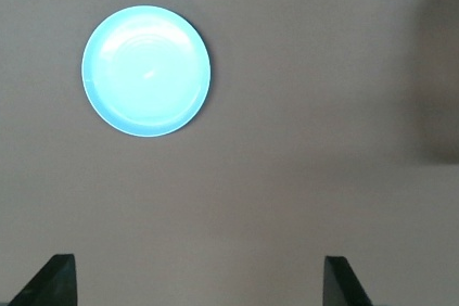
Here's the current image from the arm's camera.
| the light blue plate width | 0.184 m |
